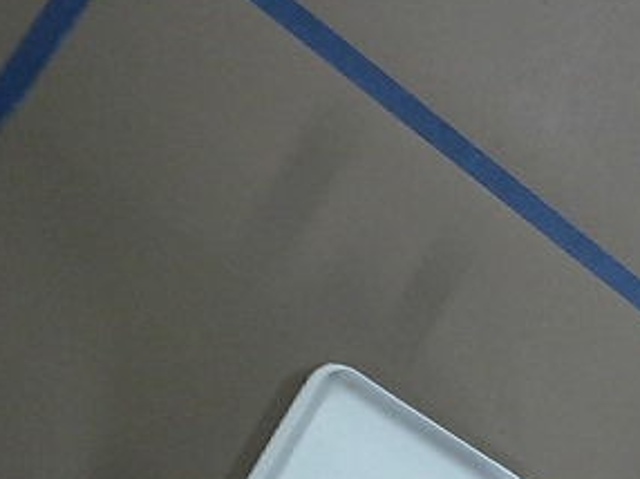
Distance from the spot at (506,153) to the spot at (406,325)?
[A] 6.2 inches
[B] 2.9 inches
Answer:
B
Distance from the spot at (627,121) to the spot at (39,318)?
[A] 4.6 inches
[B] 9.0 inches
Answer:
B
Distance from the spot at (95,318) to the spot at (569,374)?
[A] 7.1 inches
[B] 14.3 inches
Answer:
A
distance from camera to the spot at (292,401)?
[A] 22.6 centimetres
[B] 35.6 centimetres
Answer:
B
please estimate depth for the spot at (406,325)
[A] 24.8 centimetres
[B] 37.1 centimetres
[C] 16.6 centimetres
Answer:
B
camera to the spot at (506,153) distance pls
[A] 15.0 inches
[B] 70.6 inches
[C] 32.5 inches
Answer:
A
